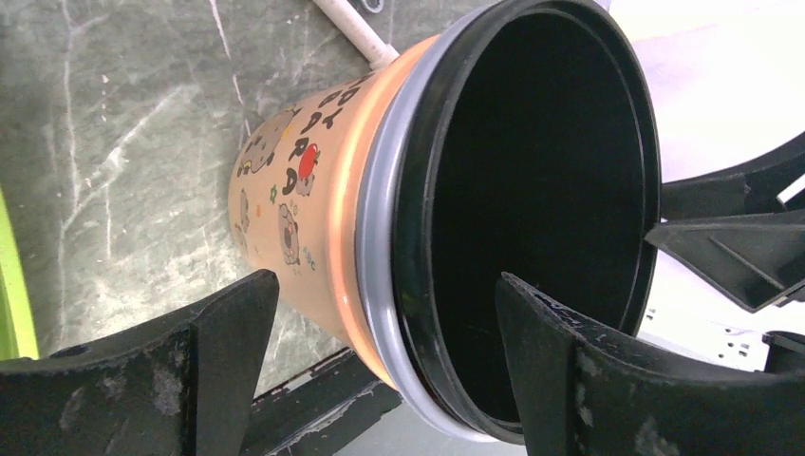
Question: Along the approach direction, how far must the gripper still advance to reach the bucket at <532, 195>?
Answer: 6.0 inches

Question: Along the approach direction, how far must the gripper still advance to reach the white pipe at <378, 51>?
Answer: 13.8 inches

Question: How far do I need to slide sideways to line up with the bucket at <532, 195>?
Answer: right: 4.4 inches

Question: How far left or right of the fingertips is the white pipe at <378, 51>?
Answer: left: 0.9 inches

